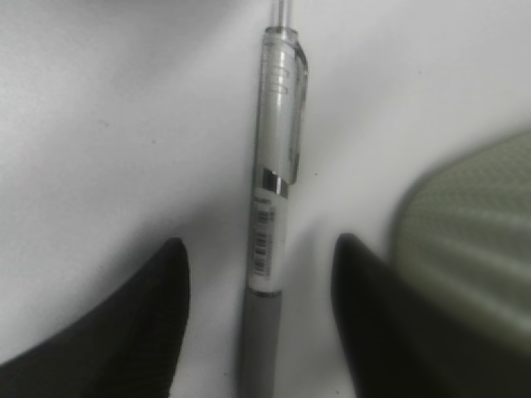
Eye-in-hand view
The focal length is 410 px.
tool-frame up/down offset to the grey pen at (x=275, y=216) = 0.4 in up
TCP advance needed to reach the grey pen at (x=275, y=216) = 0.5 in
